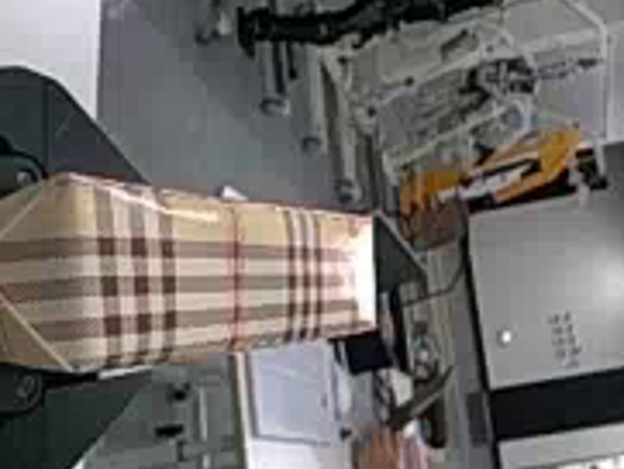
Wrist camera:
From the lens, the point at (205, 56) is about 3.1 m away.
Relative to the camera, the point at (191, 22) sits at a depth of 3.1 m.
The range from the camera to the point at (305, 360) is 1.3 m.
In this image, the depth of the point at (270, 429) is roughly 1.1 m.
Looking through the camera, the point at (198, 160) is about 2.9 m away.
